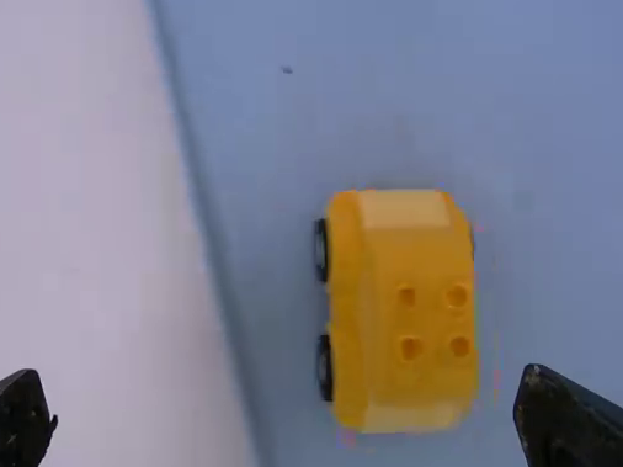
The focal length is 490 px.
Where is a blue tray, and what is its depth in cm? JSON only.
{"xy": [573, 101], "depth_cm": 23.4}
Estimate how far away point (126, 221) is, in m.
0.224
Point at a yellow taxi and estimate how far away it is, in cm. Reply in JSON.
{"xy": [416, 324], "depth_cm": 16.1}
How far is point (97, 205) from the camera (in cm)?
22.4
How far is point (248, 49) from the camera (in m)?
0.231
